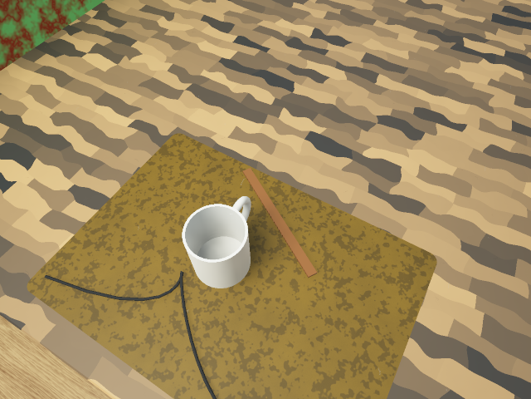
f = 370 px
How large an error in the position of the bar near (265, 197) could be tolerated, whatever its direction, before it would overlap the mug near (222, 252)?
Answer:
37 millimeters
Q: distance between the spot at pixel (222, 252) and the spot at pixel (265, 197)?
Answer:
102 millimeters
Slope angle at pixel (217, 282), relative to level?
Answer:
90 deg
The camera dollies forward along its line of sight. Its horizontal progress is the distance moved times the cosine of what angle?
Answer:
57 deg
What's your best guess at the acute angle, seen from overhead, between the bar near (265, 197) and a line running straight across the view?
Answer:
62 deg
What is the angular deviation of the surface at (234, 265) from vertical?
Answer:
0 deg
